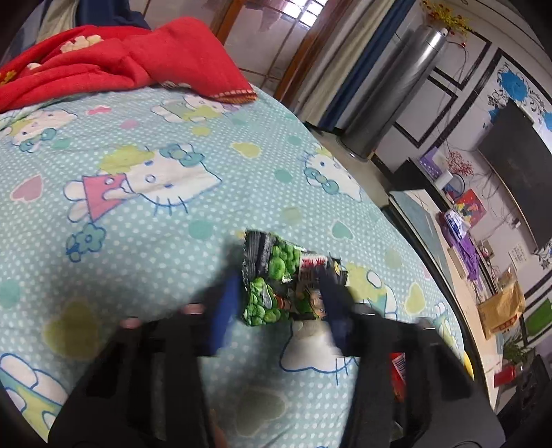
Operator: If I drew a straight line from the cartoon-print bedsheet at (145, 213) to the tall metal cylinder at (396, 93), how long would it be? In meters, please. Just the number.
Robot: 2.292
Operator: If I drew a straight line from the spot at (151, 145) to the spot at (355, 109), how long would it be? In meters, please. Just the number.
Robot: 2.380
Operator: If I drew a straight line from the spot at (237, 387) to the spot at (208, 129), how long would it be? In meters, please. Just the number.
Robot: 0.233
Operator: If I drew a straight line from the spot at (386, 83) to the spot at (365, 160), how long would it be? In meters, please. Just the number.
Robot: 0.934
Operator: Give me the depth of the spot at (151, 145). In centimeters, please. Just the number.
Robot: 15.9
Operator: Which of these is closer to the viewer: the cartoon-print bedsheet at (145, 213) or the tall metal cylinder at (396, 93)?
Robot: cartoon-print bedsheet
